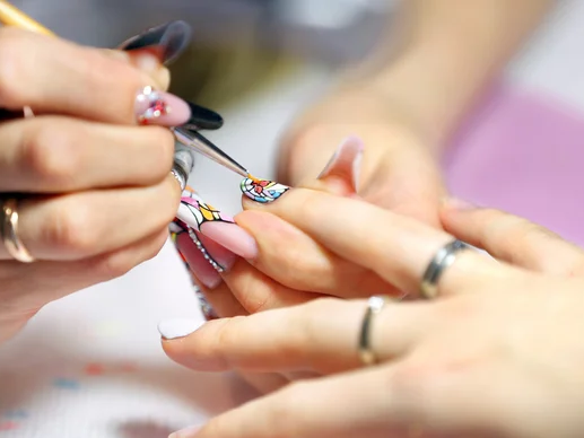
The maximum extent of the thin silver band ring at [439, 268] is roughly 0.019 m.
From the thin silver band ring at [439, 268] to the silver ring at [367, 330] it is 0.028 m.
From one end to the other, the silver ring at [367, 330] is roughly 0.019 m.
